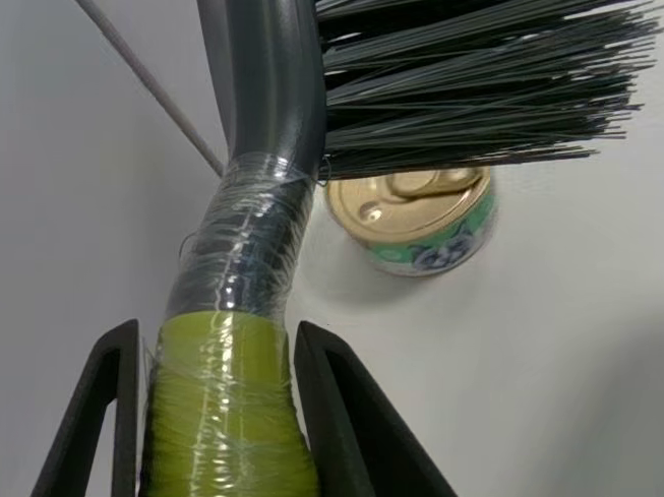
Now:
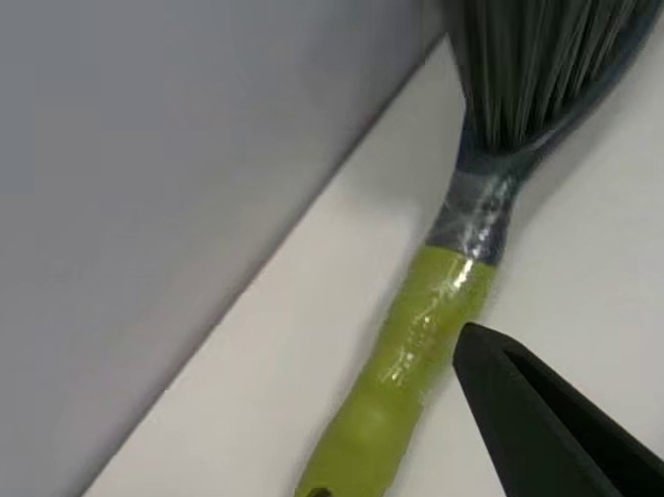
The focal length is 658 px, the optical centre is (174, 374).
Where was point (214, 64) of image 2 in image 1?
[7, 416]
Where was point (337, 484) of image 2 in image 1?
out of view
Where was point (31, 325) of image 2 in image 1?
out of view
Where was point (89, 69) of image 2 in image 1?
out of view
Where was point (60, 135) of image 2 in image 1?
out of view
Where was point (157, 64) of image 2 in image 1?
out of view
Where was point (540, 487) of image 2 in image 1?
on the gripper
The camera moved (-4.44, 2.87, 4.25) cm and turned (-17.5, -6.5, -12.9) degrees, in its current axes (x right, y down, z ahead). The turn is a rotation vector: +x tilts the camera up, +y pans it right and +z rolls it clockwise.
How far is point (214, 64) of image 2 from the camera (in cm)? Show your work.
Same point in image 1: (7, 416)
Lens distortion: small
With the camera's turn undone = (7, 416) rotated by (17.5, 6.5, 12.9) degrees = (98, 184)
Shift in y = 184 - 64 = 120 px
Pixels from centre = 184 - 374 = -190 px
Depth = (focal length * move down - pixels from centre * move ahead) / shift = (658 * 2.87 - (-190) * 4.25) / 120 = (1888.46 - (-807.5)) / 120 = 2695.96 / 120 = 22.5 cm
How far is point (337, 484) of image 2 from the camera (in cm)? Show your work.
Same point in image 1: out of view, so can't triangulate
Depth: about 23.0 cm
